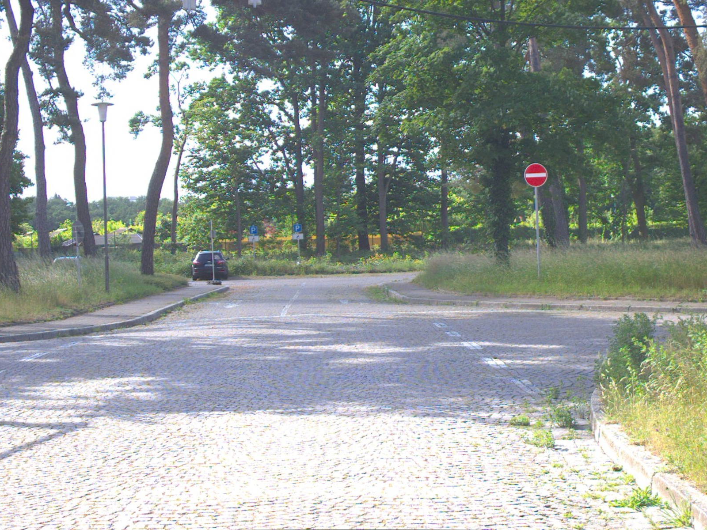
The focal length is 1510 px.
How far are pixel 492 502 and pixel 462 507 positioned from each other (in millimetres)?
212

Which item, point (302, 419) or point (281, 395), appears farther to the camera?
point (281, 395)

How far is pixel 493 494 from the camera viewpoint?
30.1ft

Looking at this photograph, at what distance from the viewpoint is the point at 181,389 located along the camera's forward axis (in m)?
15.8

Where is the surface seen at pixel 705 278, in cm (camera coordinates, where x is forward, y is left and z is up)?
(3381, -785, -30)

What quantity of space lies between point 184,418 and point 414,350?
7.41 meters

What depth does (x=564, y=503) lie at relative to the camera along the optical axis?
8.97m

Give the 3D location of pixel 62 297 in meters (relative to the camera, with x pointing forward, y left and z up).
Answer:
(35.22, 6.78, -0.75)

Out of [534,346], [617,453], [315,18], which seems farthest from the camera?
[315,18]

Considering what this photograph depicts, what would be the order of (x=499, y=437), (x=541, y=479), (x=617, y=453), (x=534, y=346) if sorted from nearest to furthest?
(x=541, y=479) → (x=617, y=453) → (x=499, y=437) → (x=534, y=346)

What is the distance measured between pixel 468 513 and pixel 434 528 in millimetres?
609

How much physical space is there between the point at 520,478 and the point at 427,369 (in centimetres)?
779

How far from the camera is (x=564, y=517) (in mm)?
8588

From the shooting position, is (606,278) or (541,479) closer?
(541,479)

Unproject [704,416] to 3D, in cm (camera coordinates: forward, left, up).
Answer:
(1023, -237, -102)

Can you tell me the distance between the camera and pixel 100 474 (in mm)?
10280

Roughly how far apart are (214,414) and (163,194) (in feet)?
152

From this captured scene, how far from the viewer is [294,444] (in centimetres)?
1129

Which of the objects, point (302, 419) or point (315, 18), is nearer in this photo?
point (302, 419)

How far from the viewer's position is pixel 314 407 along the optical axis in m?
13.8

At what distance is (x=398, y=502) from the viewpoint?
29.2ft

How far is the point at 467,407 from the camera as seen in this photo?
1373 centimetres

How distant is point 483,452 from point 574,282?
2638 centimetres
